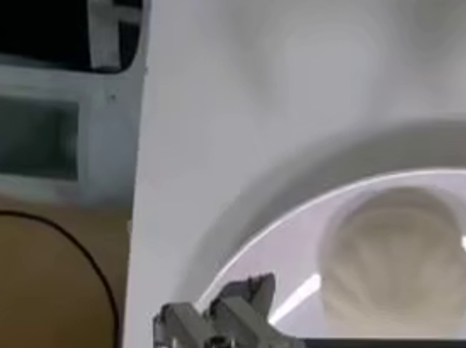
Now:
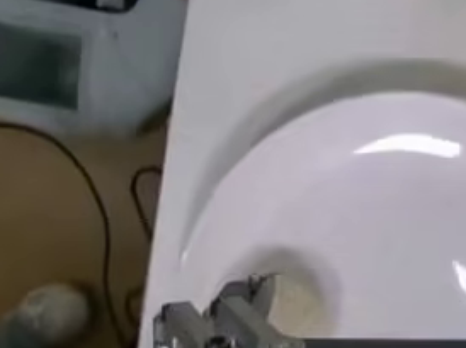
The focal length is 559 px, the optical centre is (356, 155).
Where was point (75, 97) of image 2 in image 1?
[76, 166]
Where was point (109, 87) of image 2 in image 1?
[110, 152]
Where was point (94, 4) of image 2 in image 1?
[88, 66]
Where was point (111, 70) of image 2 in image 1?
[111, 134]
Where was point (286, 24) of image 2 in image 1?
[272, 88]
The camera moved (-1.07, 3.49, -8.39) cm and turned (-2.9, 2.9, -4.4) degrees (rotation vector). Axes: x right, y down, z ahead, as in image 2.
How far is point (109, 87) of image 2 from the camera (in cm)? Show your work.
Same point in image 1: (110, 152)
Lens distortion: small
With the camera's turn undone = (110, 152) rotated by (2.9, -2.9, 4.4) degrees = (77, 103)
Disparity in x = 77 - 109 = -32 px
Pixels from centre = 77 - 356 = -279 px
Depth = (focal length × move right - pixels from centre × move ahead) / disparity = (559 × (-1.07) - (-279) × (-8.39)) / (-32) = (-598.13 - 2340.81) / (-32) = -2938.94 / (-32) = 91.8 cm
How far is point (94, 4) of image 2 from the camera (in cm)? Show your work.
Same point in image 1: (88, 66)
Lens distortion: small
With the camera's turn undone = (88, 66) rotated by (2.9, -2.9, 4.4) degrees = (58, 12)
Disparity in x = 58 - 94 = -36 px
Pixels from centre = 58 - 356 = -298 px
Depth = (focal length × move right - pixels from centre × move ahead) / disparity = (559 × (-1.07) - (-298) × (-8.39)) / (-36) = (-598.13 - 2500.22) / (-36) = -3098.35 / (-36) = 86.1 cm
